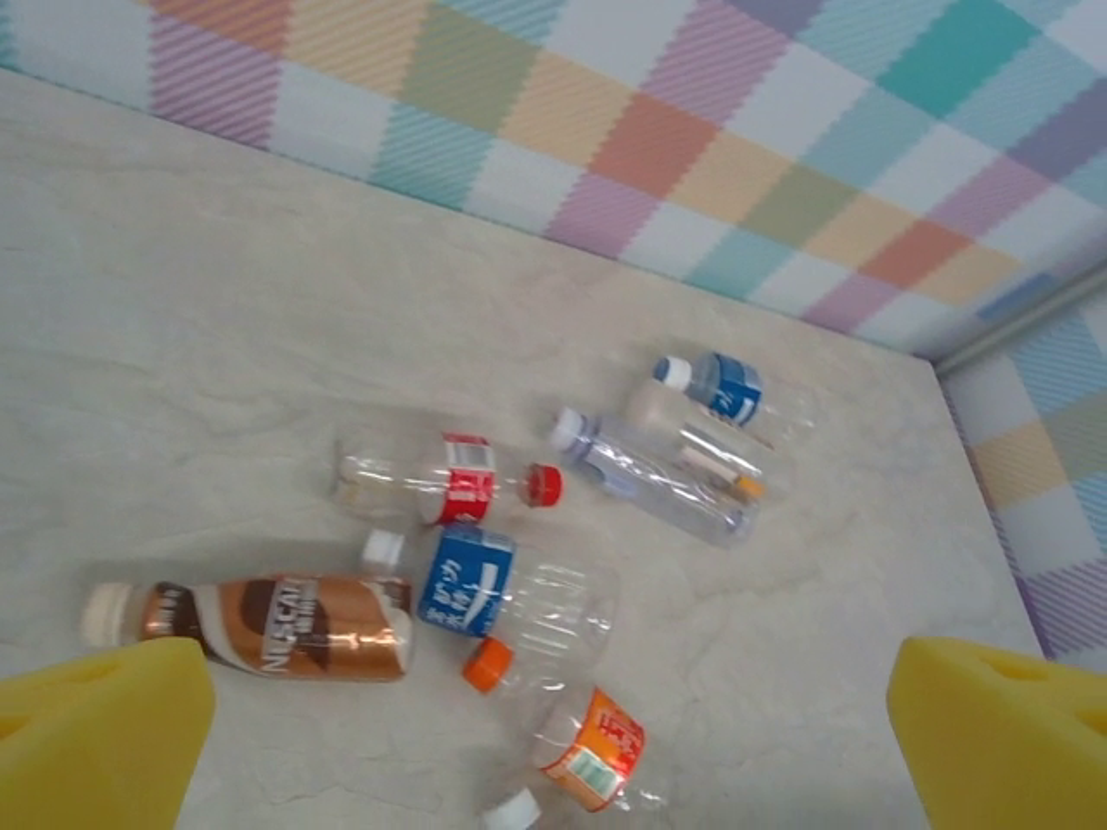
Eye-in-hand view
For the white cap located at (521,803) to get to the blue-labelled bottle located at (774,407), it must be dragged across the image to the right.
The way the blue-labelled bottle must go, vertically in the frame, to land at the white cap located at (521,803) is down.
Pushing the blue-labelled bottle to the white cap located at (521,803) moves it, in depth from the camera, closer
